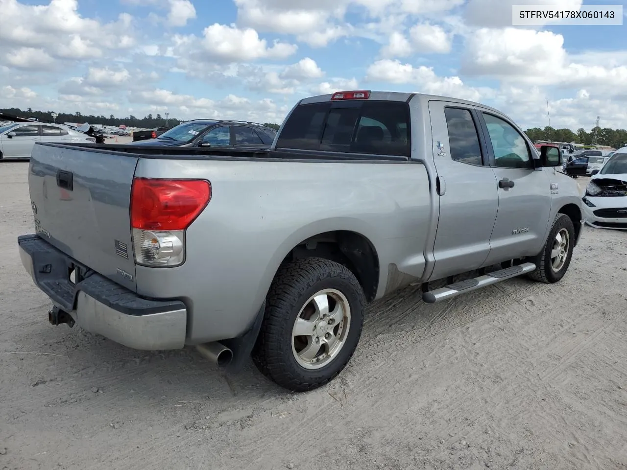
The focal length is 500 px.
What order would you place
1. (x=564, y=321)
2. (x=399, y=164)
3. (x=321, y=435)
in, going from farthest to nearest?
(x=564, y=321) > (x=399, y=164) > (x=321, y=435)

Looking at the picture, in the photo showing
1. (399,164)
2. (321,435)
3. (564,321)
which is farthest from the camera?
(564,321)

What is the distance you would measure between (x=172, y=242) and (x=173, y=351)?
1565 mm

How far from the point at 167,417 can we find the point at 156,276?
3.23ft

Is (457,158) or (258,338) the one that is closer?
(258,338)

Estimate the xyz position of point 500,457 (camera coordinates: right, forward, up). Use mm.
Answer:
(984, 2656, -1173)

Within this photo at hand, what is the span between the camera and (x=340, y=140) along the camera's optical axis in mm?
4355

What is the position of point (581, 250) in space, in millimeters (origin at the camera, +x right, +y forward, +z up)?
(4085, 7695, -243)

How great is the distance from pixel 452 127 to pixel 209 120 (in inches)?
362

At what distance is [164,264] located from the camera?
244 centimetres

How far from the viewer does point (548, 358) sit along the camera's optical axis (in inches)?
151

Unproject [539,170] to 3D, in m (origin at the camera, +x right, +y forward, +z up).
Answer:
(2.26, 5.04, 0.64)

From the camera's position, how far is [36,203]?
354 centimetres

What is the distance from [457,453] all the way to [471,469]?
0.43 feet

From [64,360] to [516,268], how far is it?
4046 millimetres

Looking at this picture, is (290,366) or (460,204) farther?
(460,204)

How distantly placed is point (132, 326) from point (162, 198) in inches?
25.4

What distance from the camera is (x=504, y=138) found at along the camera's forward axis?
4742mm

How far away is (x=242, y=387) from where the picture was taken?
129 inches

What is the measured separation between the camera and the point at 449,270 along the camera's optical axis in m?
4.11

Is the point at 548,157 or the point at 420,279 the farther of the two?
the point at 548,157

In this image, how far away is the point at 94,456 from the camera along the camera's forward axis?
2.54m

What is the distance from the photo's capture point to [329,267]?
315 cm
